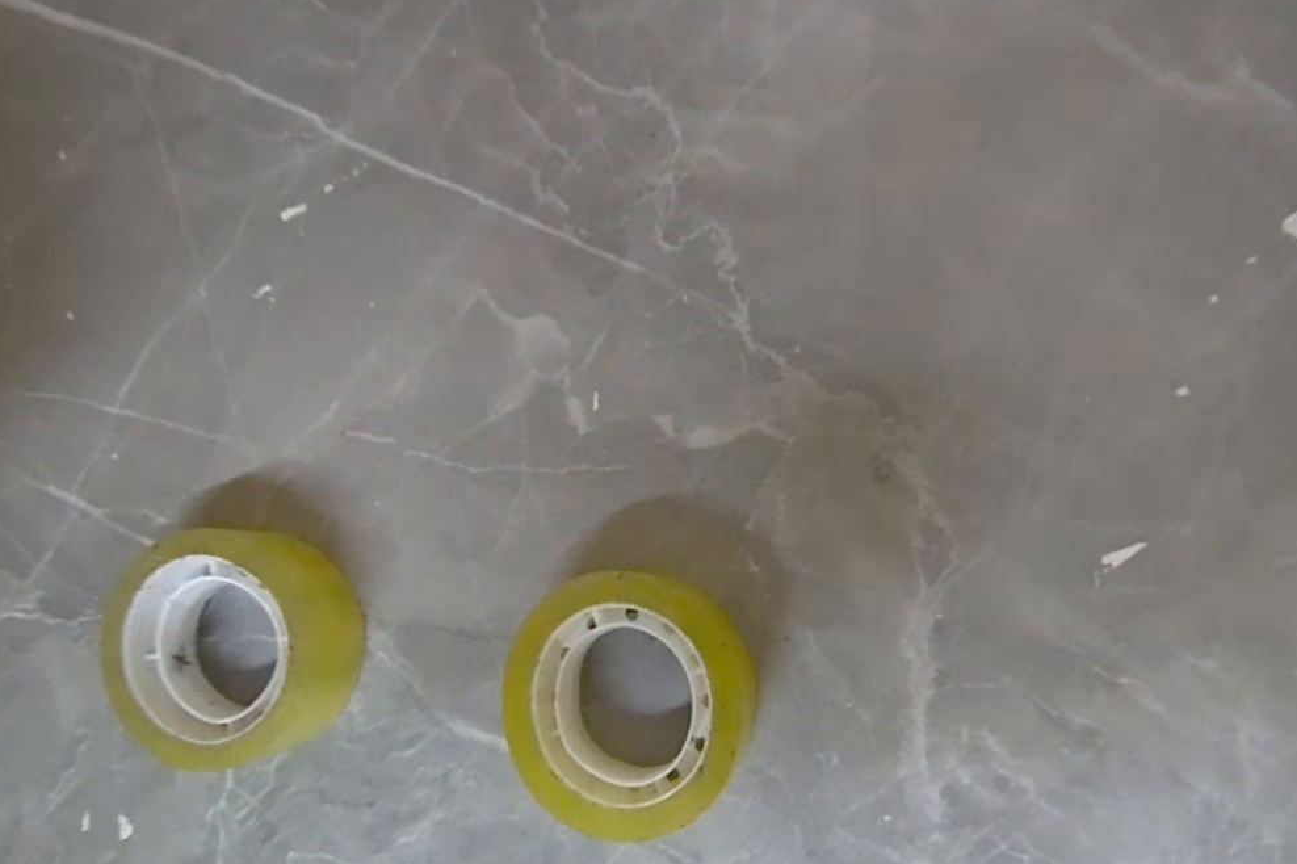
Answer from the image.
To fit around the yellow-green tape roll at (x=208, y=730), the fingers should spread 5.0 cm.
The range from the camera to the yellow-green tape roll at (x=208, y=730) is 17.9 cm.
